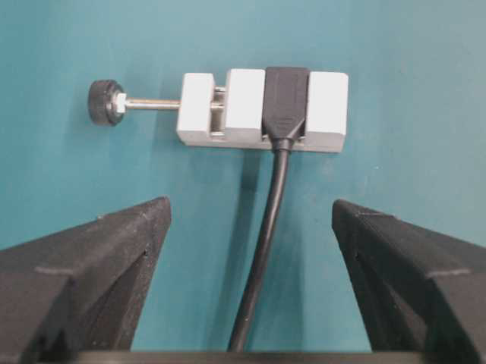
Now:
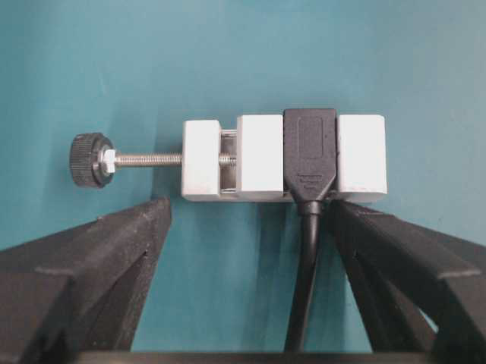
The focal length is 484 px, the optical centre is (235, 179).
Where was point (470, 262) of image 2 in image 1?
on the gripper
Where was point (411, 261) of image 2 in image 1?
on the gripper
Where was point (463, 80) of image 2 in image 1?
[407, 41]
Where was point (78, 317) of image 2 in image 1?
on the gripper
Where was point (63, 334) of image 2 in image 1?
on the gripper
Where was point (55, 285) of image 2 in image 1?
on the gripper
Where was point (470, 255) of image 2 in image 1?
on the gripper
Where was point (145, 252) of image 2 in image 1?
on the gripper
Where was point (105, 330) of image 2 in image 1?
on the gripper
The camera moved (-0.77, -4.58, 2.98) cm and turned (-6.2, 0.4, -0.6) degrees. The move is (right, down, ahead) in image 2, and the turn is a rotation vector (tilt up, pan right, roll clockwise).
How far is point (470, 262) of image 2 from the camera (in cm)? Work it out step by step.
Same point in image 1: it moves with the camera, so can't triangulate
Estimated depth: about 9.6 cm
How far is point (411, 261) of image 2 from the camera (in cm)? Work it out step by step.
Same point in image 1: it moves with the camera, so can't triangulate
Estimated depth: about 10.1 cm
